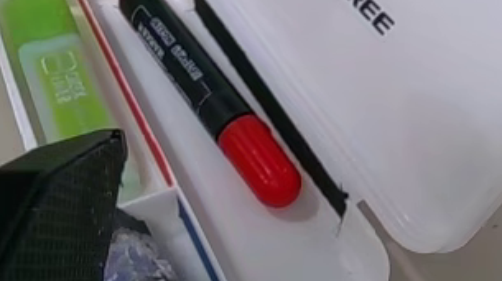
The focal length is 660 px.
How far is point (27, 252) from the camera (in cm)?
6.7
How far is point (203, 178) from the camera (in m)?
0.227
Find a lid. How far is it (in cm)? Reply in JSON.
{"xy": [425, 50], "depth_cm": 19.6}
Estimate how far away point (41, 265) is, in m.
0.070
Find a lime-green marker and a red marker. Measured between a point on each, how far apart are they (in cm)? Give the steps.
Lime-green marker: pixel (41, 33), depth ≈ 25.5 cm
Red marker: pixel (239, 132), depth ≈ 22.4 cm
Offset across the image ≈ 8.8 cm
Depth offset = 25.5 - 22.4 = 3.1 cm
Straight-line distance = sqrt(offset across the image^2 + depth offset^2) = sqrt(8.8^2 + 3.1^2) = 9.3 cm
